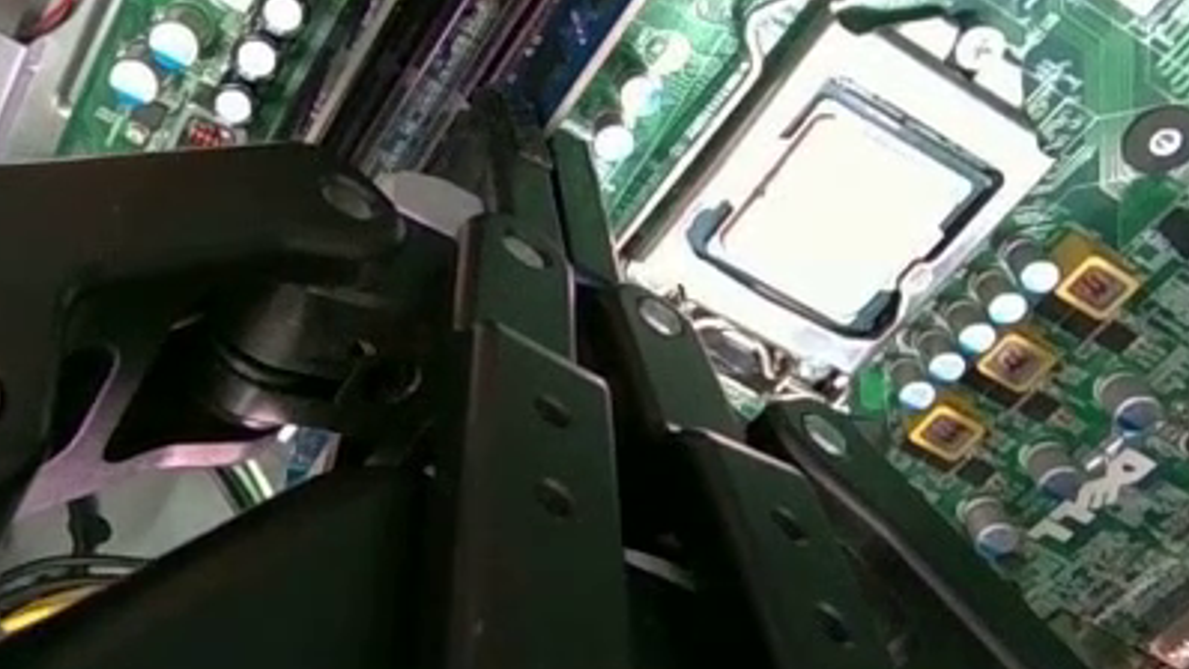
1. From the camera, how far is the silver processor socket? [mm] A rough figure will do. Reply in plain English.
Relative to the camera, the silver processor socket sits at a depth of 188 mm.
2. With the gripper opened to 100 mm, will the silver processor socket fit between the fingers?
yes
